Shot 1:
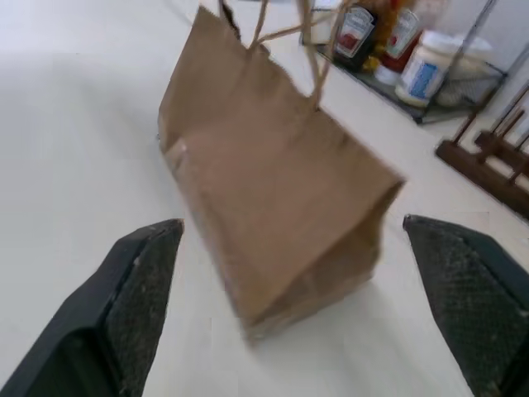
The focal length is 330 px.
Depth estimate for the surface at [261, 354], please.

Approximately 6.9 inches

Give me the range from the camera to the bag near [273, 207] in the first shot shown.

Approximately 6.8 inches

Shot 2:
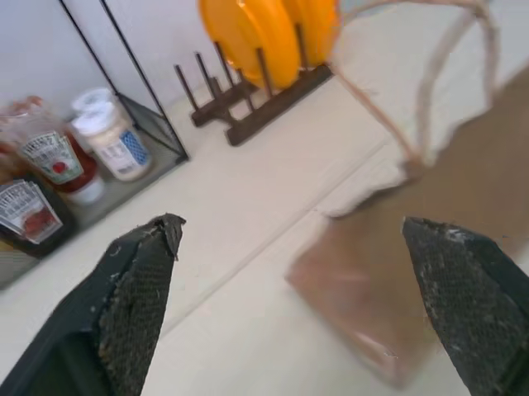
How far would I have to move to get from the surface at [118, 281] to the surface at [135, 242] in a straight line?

Approximately 0.5 inches

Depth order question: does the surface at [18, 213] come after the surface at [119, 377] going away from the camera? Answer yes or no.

Yes

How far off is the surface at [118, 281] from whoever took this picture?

Approximately 2.5 inches

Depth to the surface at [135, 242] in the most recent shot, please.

Approximately 3.0 inches

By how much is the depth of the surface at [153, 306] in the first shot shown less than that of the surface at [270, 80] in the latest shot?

16.0 inches

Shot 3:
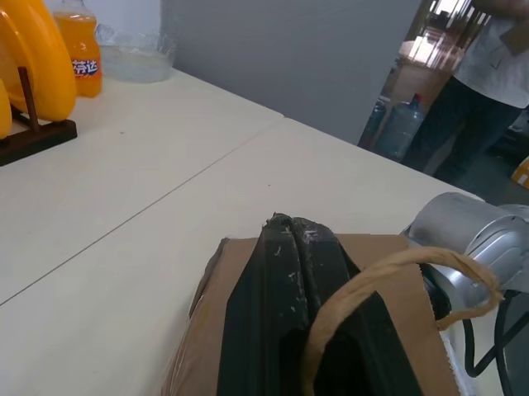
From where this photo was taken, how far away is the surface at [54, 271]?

Approximately 11.3 inches

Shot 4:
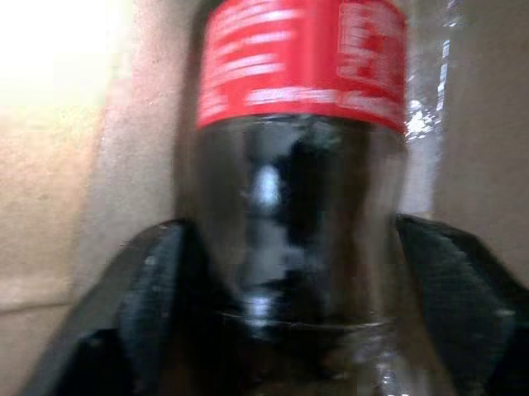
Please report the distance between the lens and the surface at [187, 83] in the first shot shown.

Approximately 9.6 inches

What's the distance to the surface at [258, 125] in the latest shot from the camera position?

Approximately 3.1 inches

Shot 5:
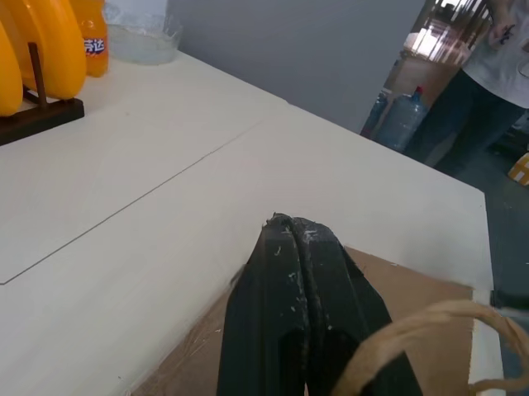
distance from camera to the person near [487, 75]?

Approximately 44.3 inches

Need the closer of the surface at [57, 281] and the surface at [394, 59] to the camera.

The surface at [57, 281]

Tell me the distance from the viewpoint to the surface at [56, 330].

Approximately 9.2 inches

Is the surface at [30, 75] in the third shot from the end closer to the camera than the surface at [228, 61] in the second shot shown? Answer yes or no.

Yes

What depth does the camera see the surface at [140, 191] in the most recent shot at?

Approximately 14.5 inches

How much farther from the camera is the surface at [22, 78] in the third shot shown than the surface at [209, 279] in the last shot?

3.9 inches

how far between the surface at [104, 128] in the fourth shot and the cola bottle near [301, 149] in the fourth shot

Approximately 2.2 inches

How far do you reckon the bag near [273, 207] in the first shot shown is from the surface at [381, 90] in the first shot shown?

Approximately 17.0 inches

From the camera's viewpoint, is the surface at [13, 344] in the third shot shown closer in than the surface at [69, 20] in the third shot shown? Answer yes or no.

Yes

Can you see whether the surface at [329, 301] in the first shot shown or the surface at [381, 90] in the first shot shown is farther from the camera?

The surface at [381, 90] in the first shot shown

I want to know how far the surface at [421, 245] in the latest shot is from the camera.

Approximately 16.4 inches

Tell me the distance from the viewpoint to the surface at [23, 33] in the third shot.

Approximately 14.4 inches

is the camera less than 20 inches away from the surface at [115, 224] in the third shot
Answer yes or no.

Yes

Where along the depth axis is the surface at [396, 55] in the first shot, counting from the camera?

Approximately 20.9 inches

